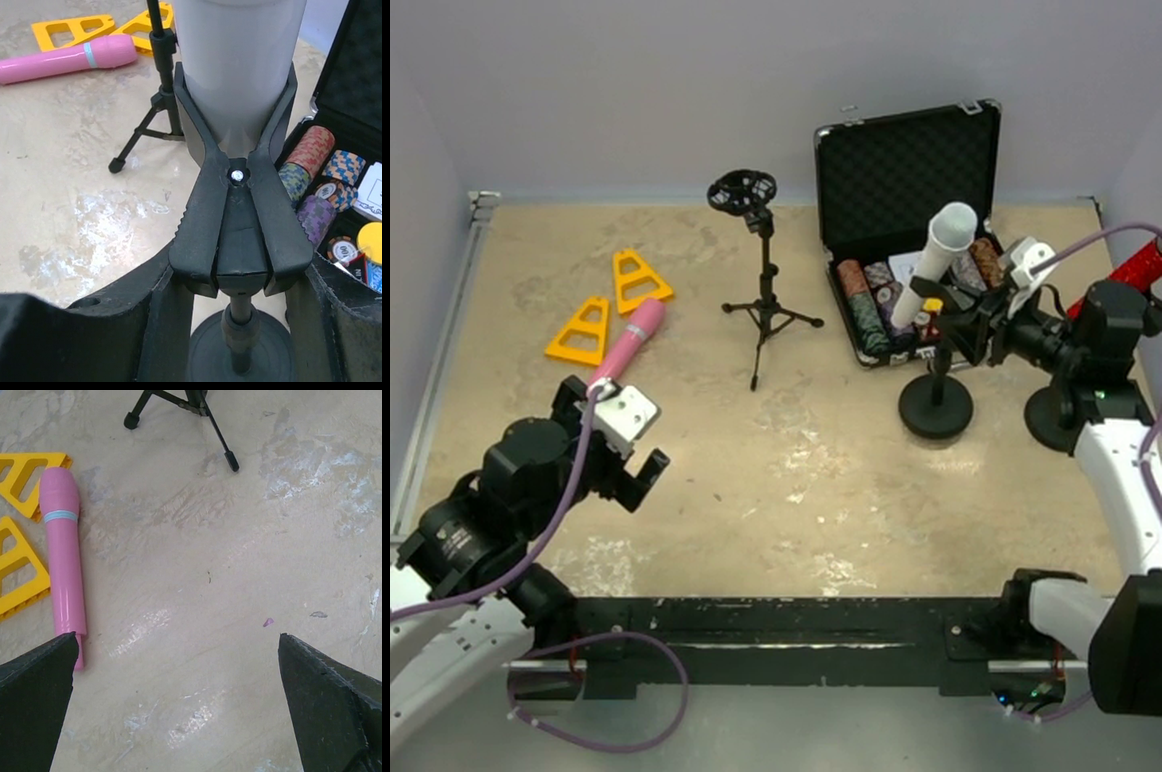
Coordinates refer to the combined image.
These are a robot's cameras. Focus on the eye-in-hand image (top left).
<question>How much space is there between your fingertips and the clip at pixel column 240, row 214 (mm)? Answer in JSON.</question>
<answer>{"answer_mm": 35}</answer>
